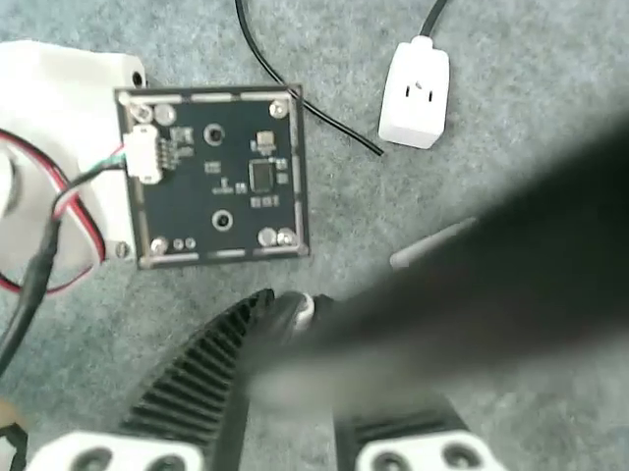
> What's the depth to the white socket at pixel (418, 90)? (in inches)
Roughly 9 inches
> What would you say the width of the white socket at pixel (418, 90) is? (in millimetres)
Roughly 32 millimetres
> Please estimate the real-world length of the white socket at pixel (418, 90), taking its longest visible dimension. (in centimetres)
Roughly 6 centimetres
